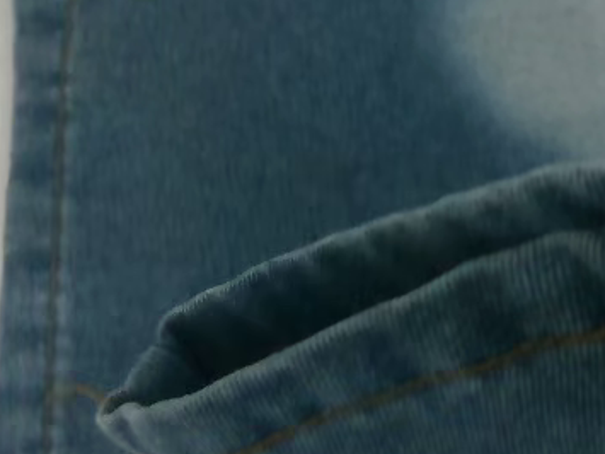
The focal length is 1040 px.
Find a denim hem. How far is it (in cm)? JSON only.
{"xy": [23, 430], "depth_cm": 24.9}
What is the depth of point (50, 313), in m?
0.26
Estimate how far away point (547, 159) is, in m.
0.29
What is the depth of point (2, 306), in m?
0.26
